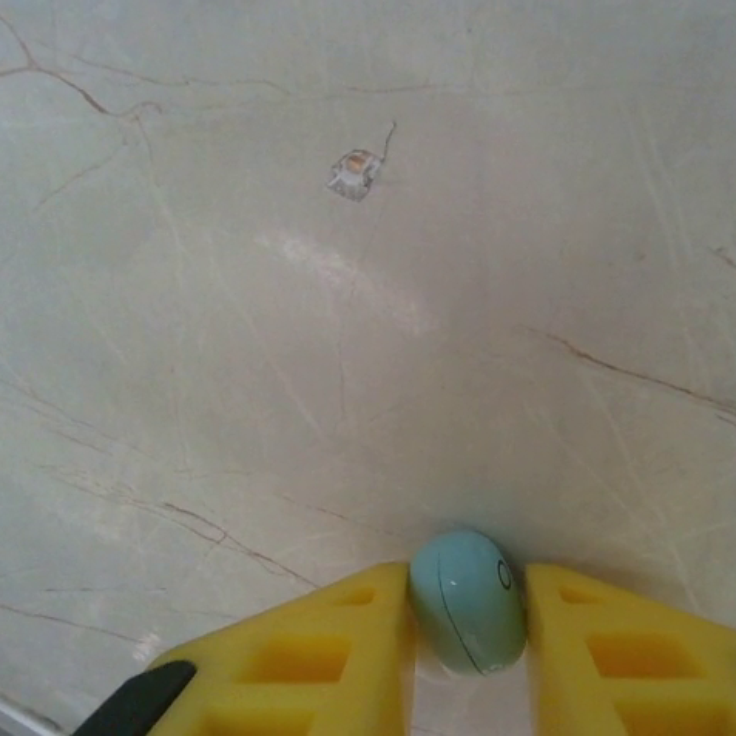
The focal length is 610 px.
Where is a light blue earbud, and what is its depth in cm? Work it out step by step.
Pixel: (466, 600)
Opposite edges: (444, 532), (490, 671)
Size in the image = √((490 − 444)² + (671 − 532)²) = 146 px
Physical size ≈ 2.1 cm
Depth = focal length × physical size ÷ size in the image = 610 × 2.1 ÷ 146 = 8.8 cm
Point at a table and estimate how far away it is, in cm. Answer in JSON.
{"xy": [590, 227], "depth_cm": 7.1}
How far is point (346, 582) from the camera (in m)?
0.082
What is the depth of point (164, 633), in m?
0.124
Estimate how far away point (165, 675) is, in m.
0.061
